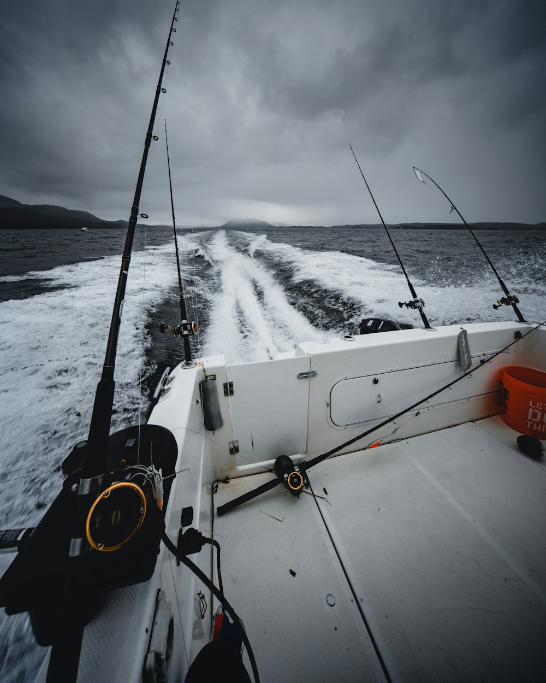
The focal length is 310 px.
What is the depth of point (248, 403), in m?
0.977
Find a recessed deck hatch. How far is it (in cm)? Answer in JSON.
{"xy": [403, 390], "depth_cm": 111.3}
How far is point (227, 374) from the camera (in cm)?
93.2
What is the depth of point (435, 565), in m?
0.821
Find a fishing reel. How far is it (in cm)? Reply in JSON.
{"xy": [291, 475], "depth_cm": 96.0}
